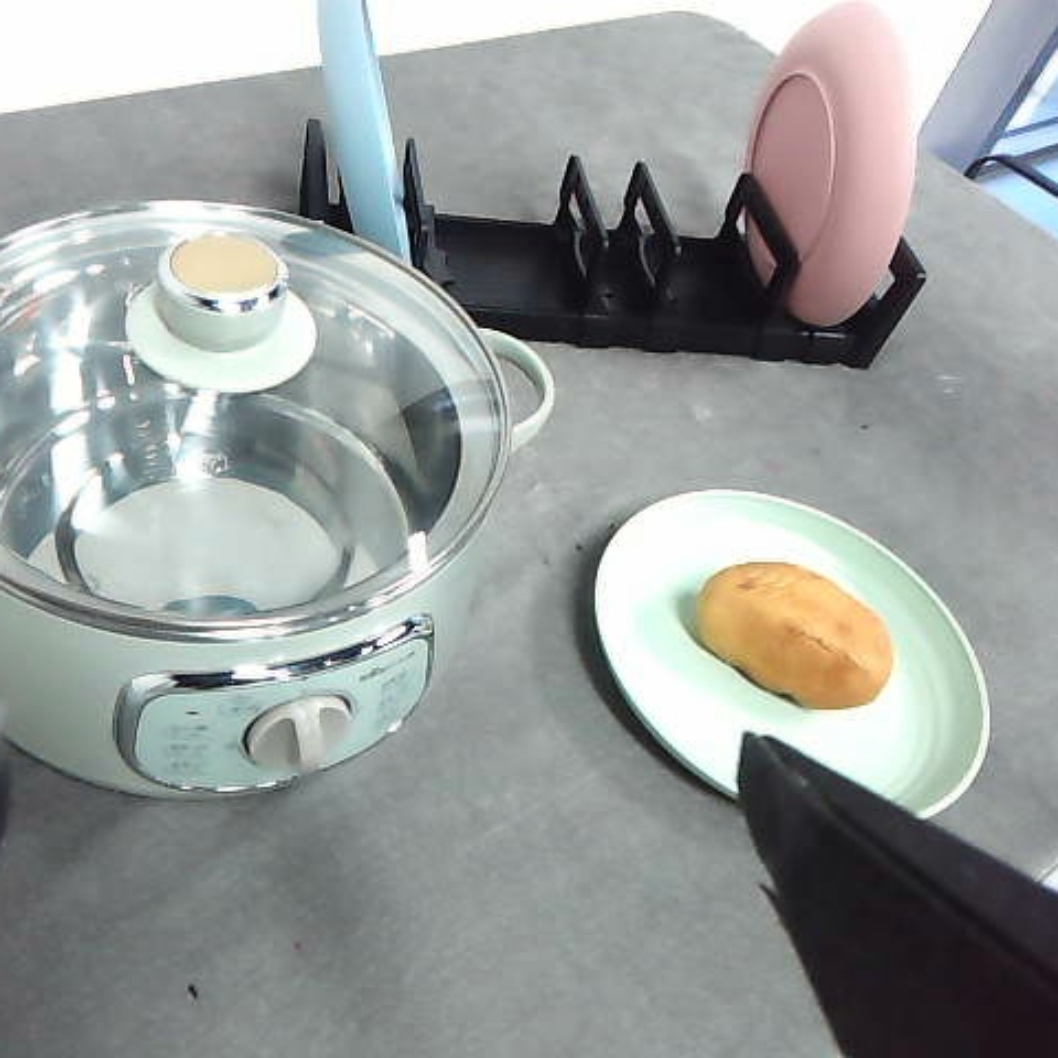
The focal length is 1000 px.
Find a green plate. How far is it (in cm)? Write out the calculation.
Location: (913, 748)
Opposite edges: (599, 627), (980, 671)
Size in the image = √((980 - 599)² + (671 - 627)²) = 384 px
Physical size ≈ 20.1 cm
Depth = focal length · physical size / size in the image = 1000 · 20.1 / 384 = 52.3 cm
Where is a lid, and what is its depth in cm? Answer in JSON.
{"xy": [261, 369], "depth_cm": 36.4}
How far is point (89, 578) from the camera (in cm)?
45.9
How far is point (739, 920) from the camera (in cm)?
43.6
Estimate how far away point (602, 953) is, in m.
0.42
